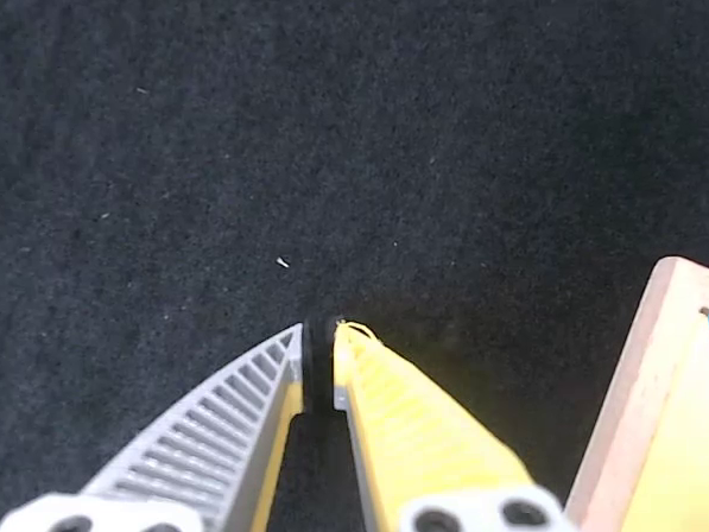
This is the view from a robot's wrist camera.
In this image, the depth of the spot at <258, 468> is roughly 3.6 inches.
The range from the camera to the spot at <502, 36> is 5.6 inches.
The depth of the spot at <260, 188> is 5.3 inches.
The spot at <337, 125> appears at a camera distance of 5.4 inches.
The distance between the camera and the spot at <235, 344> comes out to 5.3 inches.
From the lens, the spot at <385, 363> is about 4.5 inches away.
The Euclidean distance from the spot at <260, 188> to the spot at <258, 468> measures 2.7 inches.
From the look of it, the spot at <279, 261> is 5.3 inches from the camera.
